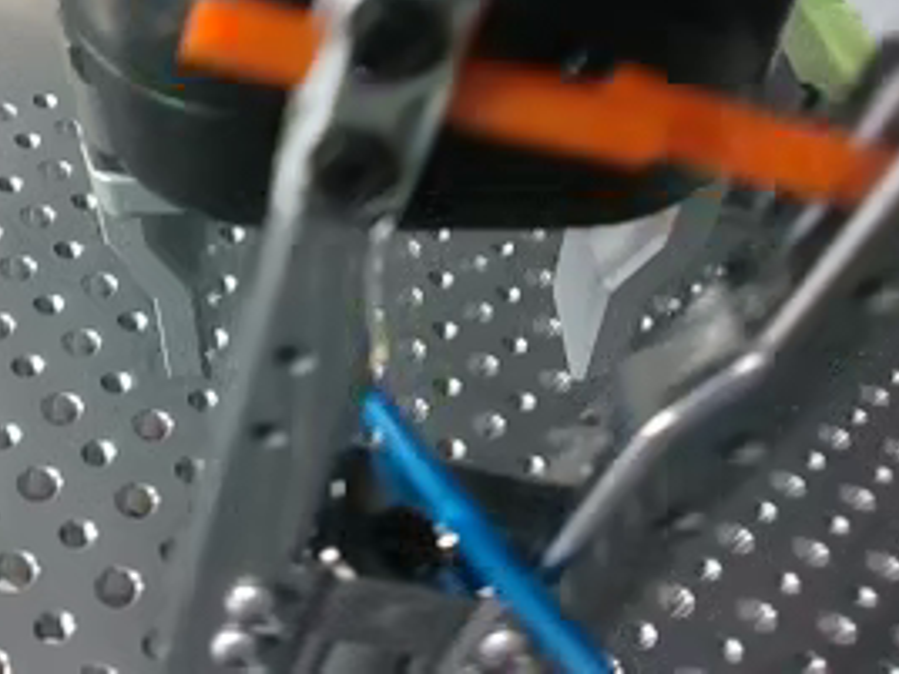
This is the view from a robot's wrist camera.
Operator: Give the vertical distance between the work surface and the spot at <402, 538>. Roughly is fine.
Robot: 12cm
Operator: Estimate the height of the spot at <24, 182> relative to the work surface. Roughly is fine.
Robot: 0cm
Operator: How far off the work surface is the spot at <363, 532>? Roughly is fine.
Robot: 12cm
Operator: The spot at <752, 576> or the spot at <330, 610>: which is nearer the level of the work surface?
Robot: the spot at <752, 576>
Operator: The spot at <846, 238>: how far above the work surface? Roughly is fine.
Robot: 16cm
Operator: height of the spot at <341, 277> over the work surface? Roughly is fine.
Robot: 15cm
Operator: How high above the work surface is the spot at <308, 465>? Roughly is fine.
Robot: 13cm
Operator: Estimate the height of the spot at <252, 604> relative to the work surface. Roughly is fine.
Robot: 12cm
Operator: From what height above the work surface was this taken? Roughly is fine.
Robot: 18cm
